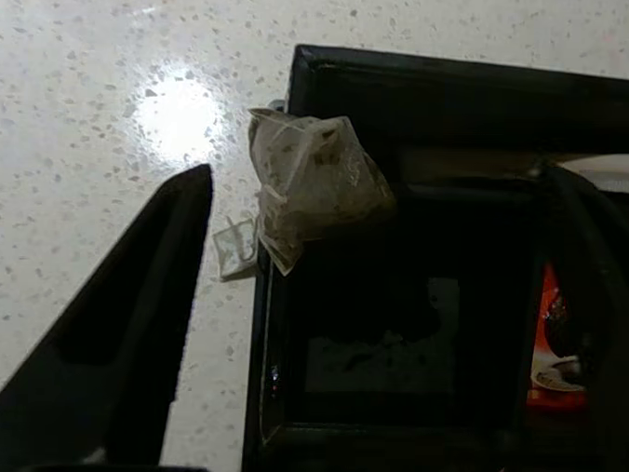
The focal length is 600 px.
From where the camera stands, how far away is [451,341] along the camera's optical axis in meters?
0.243

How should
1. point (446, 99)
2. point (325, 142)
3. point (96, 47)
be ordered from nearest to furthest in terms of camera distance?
point (325, 142)
point (446, 99)
point (96, 47)

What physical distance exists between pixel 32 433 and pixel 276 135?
0.324 ft

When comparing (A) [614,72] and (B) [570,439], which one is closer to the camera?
(B) [570,439]

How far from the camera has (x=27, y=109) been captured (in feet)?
0.784

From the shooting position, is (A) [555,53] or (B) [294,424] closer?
(B) [294,424]

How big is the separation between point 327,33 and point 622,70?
13.9 cm

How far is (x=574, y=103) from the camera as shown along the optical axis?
0.179 meters

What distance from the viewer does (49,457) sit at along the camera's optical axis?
0.066 meters

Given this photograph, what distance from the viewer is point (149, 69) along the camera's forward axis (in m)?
0.245

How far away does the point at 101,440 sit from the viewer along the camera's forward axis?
2.68 inches

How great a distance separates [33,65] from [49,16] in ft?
0.072

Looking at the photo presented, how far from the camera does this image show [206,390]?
0.240 meters

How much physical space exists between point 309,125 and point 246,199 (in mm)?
102

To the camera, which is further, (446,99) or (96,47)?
(96,47)

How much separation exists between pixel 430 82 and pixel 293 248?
0.204 ft

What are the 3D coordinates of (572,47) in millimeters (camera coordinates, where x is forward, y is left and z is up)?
(271, -120, 87)

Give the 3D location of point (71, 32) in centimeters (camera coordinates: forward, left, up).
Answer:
(24.4, 9.9, 8.3)

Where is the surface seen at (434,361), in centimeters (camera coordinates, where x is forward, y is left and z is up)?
(24.3, -4.9, -5.0)

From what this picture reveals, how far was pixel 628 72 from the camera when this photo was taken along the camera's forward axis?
27.2cm

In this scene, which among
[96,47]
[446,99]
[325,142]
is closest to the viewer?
[325,142]

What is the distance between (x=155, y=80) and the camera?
0.245 meters

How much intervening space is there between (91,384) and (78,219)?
0.177 metres
